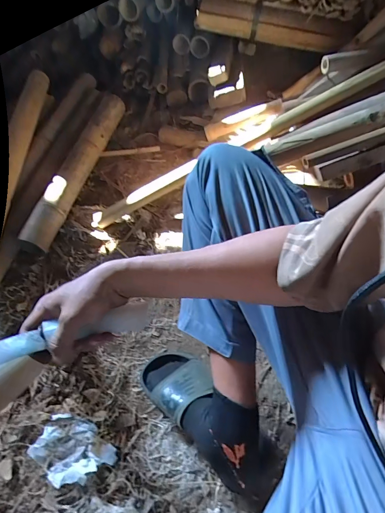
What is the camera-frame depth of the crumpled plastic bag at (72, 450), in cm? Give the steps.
Opposite edges: (50, 419), (96, 472)
Actual size across the line of sight ≈ 13.3 cm
Size in the image = √((96 − 50)² + (472 − 419)²) = 70 px
Focal length ≈ 310 px
Distance from the camera = focal length × actual size / size in the image = 310 × 13.3 / 70 = 58.9 cm
